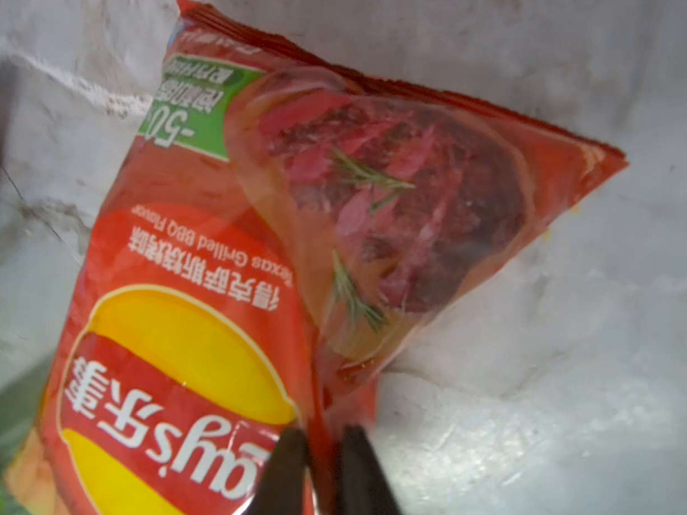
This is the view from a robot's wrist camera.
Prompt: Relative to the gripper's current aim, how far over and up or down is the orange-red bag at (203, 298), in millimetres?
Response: left 31mm and up 32mm

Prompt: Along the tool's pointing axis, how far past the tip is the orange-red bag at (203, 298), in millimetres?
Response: 14mm

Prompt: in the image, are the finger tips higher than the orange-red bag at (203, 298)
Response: no

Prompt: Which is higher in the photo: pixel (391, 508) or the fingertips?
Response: the fingertips

